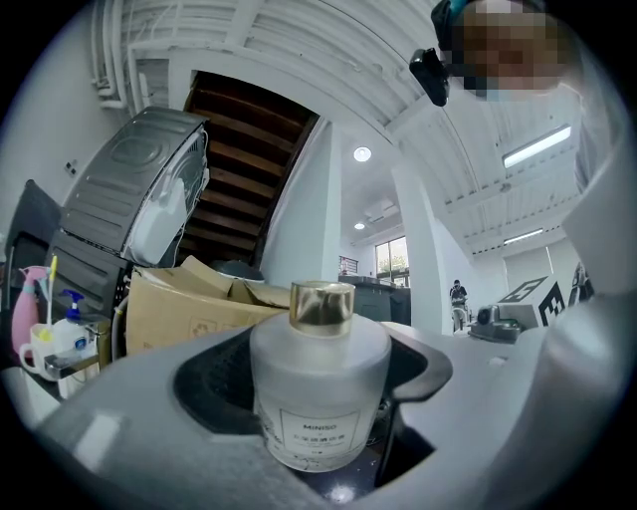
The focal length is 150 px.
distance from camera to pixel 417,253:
43.5 inches
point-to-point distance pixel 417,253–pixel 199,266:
58.4 inches
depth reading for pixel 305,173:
55.2 inches
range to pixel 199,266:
24.1 inches
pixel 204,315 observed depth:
8.9 inches
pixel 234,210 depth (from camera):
64.3 inches
